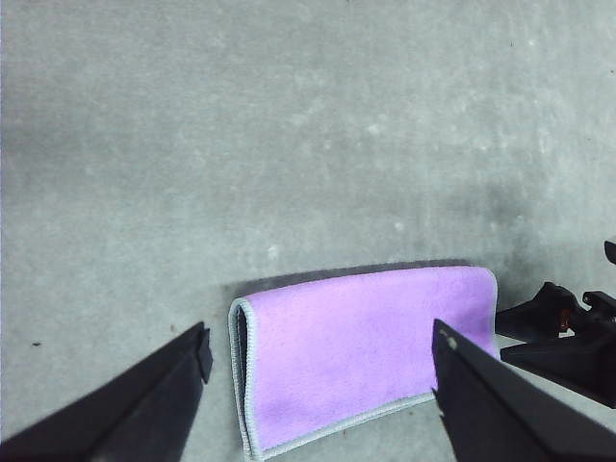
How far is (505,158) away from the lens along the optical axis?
0.477 metres

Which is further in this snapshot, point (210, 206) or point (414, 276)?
point (414, 276)

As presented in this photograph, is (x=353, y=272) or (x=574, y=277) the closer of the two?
(x=353, y=272)

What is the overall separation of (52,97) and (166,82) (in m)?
0.070

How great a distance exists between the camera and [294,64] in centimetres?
35.0

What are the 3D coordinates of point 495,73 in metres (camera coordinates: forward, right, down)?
(0.483, 0.192, -0.172)

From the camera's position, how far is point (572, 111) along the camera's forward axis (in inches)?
21.85

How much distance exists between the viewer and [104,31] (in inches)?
11.00

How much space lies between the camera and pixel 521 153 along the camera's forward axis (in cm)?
49.2

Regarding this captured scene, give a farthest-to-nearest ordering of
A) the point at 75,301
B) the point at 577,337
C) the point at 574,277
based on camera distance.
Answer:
the point at 574,277
the point at 577,337
the point at 75,301

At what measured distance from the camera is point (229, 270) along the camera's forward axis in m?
0.305

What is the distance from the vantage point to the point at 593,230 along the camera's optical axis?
552mm

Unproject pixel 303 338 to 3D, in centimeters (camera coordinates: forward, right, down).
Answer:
(30.5, -1.2, 7.6)

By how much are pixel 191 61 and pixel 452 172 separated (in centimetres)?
26.1

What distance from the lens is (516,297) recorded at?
0.462 meters

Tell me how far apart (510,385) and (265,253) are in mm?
243

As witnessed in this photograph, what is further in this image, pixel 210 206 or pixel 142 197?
pixel 210 206

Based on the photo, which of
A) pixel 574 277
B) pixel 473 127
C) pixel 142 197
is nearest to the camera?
pixel 142 197

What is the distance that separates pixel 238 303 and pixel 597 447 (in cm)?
24.3

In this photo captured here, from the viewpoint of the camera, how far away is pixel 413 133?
41.1 centimetres

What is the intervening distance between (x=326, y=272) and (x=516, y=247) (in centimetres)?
24.1

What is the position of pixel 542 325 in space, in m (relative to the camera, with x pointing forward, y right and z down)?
(0.385, 0.194, 0.084)

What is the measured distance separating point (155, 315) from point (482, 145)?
358 millimetres
